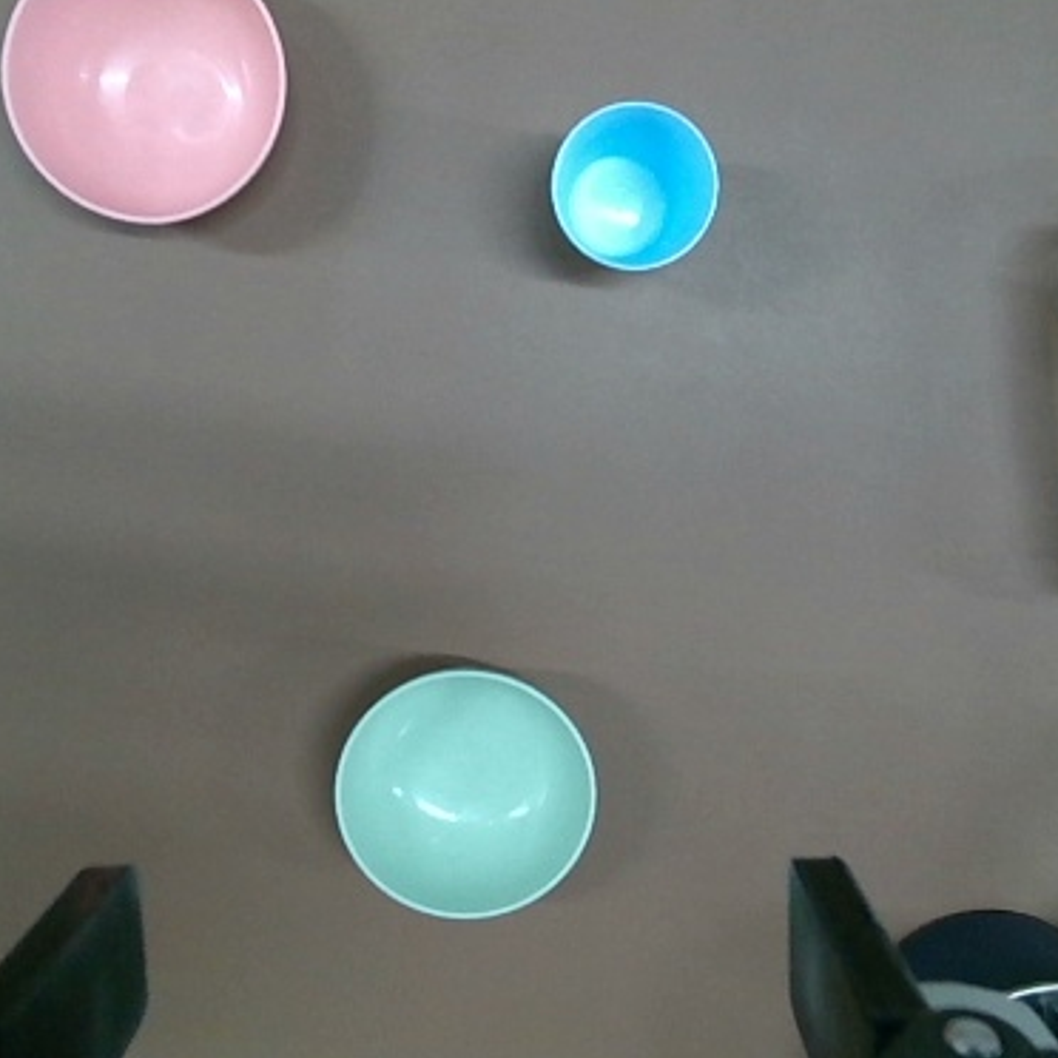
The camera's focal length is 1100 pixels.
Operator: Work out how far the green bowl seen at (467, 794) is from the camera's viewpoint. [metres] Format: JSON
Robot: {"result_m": 0.615}
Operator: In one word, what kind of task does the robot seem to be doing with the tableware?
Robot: Grasping
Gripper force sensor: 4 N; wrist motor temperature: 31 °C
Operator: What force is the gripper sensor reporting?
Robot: 4 N
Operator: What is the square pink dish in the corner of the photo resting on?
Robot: The pink dish is round, not square, and it rests on a plain grey-brown surface.
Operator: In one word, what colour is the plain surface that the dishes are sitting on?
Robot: Grey
